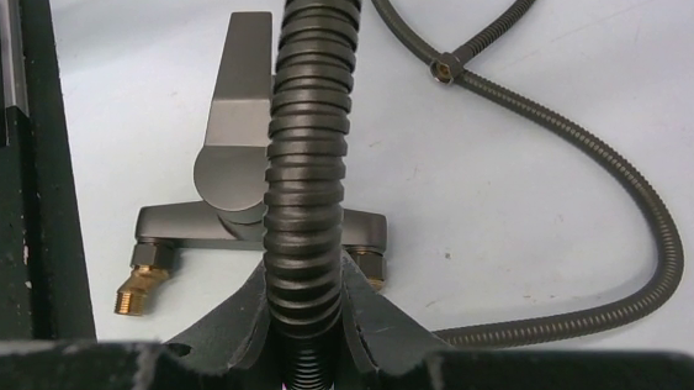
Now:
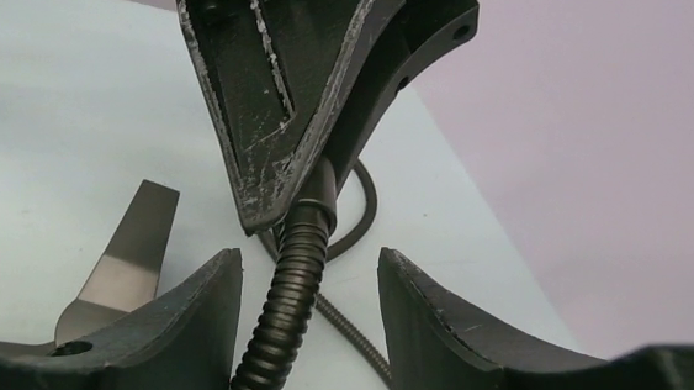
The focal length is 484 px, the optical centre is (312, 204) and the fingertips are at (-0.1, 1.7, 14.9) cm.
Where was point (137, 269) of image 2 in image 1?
[248, 101]
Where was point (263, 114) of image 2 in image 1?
out of view
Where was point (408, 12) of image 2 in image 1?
out of view
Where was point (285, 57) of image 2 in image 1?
out of view
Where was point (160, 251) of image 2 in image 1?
[267, 75]
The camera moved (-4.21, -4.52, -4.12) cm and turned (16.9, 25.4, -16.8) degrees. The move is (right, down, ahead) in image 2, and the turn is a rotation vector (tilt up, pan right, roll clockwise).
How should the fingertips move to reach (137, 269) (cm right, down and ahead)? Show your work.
In image 1: (248, 101)
Lens distortion: small
With the camera's turn undone = (248, 101) rotated by (-16.9, -25.4, 16.8) degrees = (24, 190)
Parallax in x = 24 − 137 = -113 px
Pixels from centre = 24 − 312 = -288 px
Depth = (focal length × move right − pixels from centre × move ahead) / parallax = (484 × (-4.21) − (-288) × (-4.12)) / (-113) = (-2037.64 − 1186.56) / (-113) = -3224.2 / (-113) = 28.5 cm
Right of the camera = (x − centre x) × depth / focal length = (137 − 312) × 28.5 / 484 = -10.3 cm
Down from the camera = (y − centre y) × depth / focal length = (269 − 204) × 28.5 / 484 = 3.8 cm
From the fingertips = (right, down, depth) − fingertips = (-10.3, 3.8, 28.5) − (-0.1, 1.7, 14.9) = (-10.2, 2.1, 13.6) cm
If I closed now, would that point be between the fingertips? no
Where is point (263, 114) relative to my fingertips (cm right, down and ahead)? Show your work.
In image 1: out of view, so can't triangulate
Estimated depth ≈ 15.2 cm
Right of the camera = (x − centre x) × depth / focal length = (263 − 312) × 15.2 / 484 = -1.5 cm
Down from the camera = (y − centre y) × depth / focal length = (114 − 204) × 15.2 / 484 = -2.8 cm
From the fingertips = (right, down, depth) − fingertips = (-1.5, -2.8, 15.2) − (-0.1, 1.7, 14.9) = (-1.4, -4.5, 0.3) cm
If I closed now, would that point be between the fingertips? no
